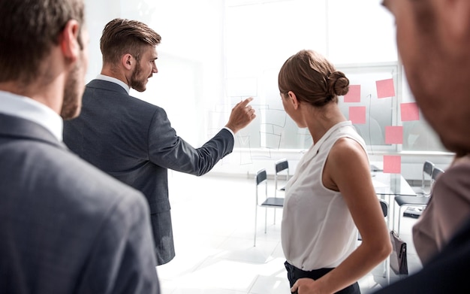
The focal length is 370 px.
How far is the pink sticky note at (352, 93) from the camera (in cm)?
325.8
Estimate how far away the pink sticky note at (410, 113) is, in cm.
284.0
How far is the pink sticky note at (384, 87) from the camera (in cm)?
277.1
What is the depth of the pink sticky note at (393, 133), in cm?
291.4
